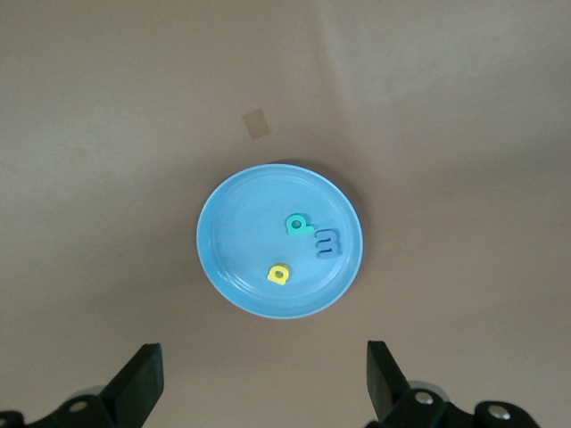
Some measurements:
side offset from the gripper to the blue plate seen at (x=232, y=259): Left: 0.06 meters.
fingertip approach offset of the blue plate seen at (x=232, y=259): 0.27 meters.
